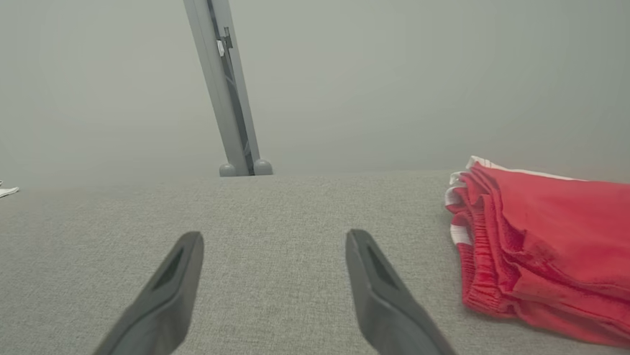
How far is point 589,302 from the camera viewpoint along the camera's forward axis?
0.681 ft

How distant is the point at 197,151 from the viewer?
0.73 m

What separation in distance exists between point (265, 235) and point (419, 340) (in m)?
0.25

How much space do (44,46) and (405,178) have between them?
708 millimetres

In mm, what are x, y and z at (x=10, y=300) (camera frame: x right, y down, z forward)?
(-260, 106, 269)

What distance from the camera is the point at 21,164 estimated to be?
0.80 metres

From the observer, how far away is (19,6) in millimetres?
586

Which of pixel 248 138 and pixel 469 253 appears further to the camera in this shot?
pixel 248 138

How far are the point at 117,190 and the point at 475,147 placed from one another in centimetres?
59.5

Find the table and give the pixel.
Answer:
(395, 253)

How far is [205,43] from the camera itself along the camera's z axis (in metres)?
0.61

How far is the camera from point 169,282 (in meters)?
0.08

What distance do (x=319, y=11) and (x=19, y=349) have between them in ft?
1.87

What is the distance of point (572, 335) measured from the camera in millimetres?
212

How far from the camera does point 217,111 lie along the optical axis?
68.4 centimetres

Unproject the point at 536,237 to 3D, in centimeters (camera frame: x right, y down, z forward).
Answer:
(12.0, 3.3, 21.0)

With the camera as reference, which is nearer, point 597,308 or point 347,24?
point 597,308
